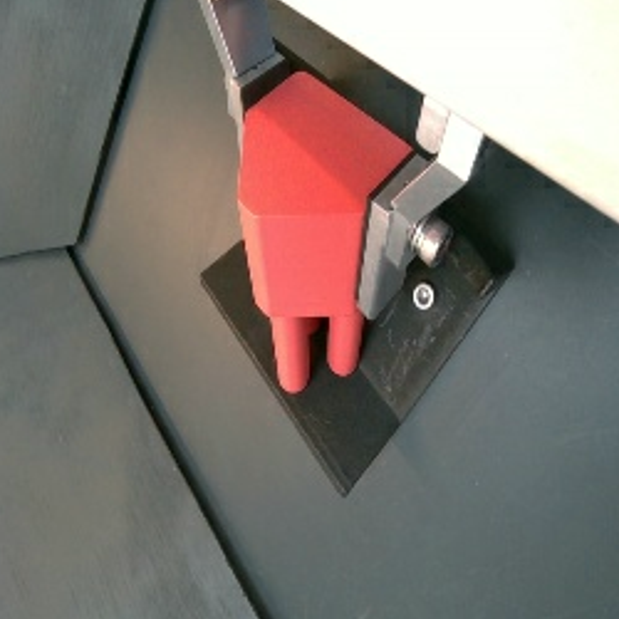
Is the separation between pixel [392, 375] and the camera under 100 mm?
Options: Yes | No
No

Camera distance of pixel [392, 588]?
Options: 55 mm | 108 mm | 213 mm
213 mm

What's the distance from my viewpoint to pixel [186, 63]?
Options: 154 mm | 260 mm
260 mm

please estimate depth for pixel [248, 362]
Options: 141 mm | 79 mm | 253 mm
253 mm

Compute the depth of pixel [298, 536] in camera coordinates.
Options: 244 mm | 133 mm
244 mm

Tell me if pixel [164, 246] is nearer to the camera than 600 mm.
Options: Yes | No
Yes

